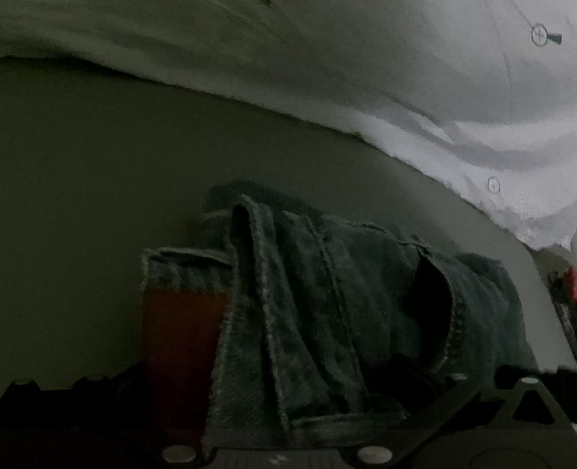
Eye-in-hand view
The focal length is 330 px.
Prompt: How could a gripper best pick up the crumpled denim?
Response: Pinch a raised fold and lift

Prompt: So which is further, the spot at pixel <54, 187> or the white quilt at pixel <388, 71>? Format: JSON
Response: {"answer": "white quilt"}

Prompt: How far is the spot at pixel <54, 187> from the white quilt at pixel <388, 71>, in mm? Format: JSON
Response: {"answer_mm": 309}

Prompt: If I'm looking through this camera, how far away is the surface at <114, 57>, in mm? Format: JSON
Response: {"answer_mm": 241}

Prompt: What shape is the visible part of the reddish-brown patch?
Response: Roughly rectangular

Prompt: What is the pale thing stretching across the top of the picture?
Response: It is a whitish cloth with a few small printed marks on it.

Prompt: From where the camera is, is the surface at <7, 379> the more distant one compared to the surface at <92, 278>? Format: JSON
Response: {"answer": false}

